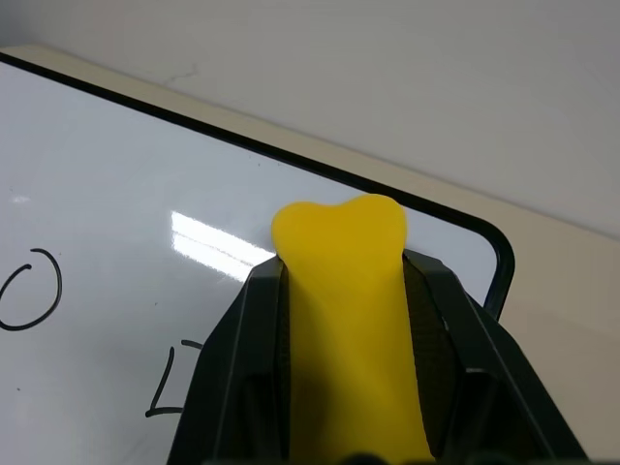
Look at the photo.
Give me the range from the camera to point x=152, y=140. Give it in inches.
Roughly 6.0 inches from the viewpoint.
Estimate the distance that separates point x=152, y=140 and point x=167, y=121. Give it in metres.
My estimate is 0.010 metres.
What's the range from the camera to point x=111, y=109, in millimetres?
Estimated at 161 millimetres.
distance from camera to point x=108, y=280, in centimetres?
13.9 centimetres, roughly.
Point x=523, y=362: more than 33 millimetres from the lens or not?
yep
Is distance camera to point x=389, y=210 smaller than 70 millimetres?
nope
